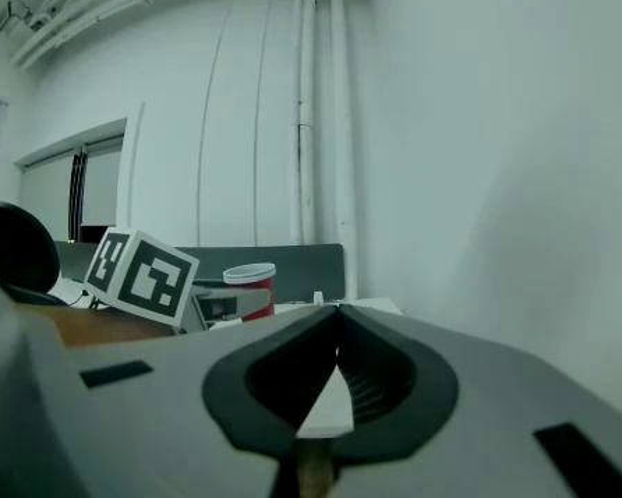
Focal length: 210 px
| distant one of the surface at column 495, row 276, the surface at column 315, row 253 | surface at column 315, row 253 |
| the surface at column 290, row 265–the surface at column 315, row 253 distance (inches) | 4.6 |
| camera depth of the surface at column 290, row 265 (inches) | 35.0 |
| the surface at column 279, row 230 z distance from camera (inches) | 39.5 |
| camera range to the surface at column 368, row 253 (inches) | 39.4 |
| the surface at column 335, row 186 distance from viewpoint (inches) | 38.0 |
